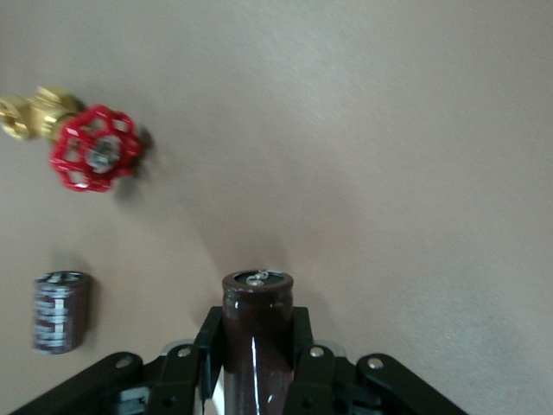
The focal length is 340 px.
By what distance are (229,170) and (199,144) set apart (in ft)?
0.081

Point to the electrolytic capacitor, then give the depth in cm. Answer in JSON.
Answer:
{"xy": [257, 324], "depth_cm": 13.4}

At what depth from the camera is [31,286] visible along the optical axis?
242 millimetres

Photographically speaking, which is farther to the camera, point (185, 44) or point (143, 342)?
point (143, 342)

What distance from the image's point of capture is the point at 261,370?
13.5 centimetres

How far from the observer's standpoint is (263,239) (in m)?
0.201

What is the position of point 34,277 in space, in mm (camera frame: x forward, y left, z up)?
(240, 177, -48)

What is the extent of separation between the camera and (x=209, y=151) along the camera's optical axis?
0.660 ft

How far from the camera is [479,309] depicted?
0.181m

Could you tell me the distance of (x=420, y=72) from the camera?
0.568ft

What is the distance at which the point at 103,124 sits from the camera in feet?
0.587

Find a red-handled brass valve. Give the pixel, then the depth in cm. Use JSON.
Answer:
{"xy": [91, 150], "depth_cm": 17.4}

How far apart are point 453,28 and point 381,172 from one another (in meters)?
0.079

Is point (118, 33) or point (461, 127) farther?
point (118, 33)

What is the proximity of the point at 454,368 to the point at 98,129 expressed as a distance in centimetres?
23.7

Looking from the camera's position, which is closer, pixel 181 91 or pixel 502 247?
pixel 502 247

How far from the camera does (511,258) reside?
0.175m

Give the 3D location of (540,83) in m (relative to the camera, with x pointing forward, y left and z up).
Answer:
(0.163, -0.128, 0.063)
